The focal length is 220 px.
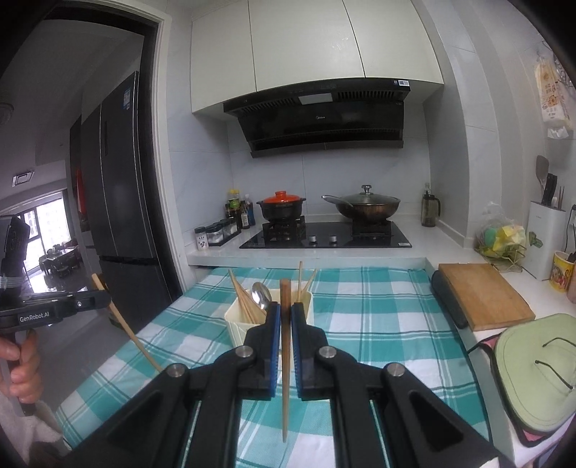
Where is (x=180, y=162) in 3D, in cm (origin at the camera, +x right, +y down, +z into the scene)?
(-50.2, -41.9, 93.3)

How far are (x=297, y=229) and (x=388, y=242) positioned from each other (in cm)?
44.8

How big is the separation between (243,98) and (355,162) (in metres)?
0.724

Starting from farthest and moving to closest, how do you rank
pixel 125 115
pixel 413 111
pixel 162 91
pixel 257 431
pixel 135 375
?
pixel 413 111
pixel 125 115
pixel 162 91
pixel 135 375
pixel 257 431

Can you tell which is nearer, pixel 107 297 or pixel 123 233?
pixel 107 297

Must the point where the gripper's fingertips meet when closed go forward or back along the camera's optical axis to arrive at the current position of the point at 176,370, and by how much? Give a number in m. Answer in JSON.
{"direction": "back", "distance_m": 0.065}

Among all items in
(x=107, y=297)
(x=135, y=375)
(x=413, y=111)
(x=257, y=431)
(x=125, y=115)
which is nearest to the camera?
(x=107, y=297)

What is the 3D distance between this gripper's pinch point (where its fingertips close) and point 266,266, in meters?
0.773

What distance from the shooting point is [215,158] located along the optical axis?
1221 millimetres

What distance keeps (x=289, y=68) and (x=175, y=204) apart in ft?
2.709

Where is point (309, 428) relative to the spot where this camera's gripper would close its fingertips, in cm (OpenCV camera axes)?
(4.1, 25.8, 14.4)

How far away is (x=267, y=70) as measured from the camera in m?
0.786

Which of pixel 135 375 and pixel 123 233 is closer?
pixel 135 375

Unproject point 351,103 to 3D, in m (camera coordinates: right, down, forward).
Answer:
(0.338, -0.726, 0.898)

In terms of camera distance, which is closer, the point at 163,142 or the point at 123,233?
the point at 163,142

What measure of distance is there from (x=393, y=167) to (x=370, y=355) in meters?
1.108

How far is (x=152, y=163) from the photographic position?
808 millimetres

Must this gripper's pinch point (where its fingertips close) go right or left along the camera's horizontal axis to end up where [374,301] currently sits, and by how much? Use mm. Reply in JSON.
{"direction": "right", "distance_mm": 264}

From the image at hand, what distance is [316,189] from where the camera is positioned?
1.314m

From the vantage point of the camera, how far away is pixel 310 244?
0.957 metres

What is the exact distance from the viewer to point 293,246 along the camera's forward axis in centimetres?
96.3

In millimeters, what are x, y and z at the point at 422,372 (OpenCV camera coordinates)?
(276, 247, 326)

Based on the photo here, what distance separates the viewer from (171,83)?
76.2cm

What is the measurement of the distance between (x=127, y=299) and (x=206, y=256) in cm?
87.4

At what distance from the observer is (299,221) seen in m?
1.149

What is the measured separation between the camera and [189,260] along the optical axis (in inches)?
39.66

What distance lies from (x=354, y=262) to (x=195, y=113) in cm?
110.5
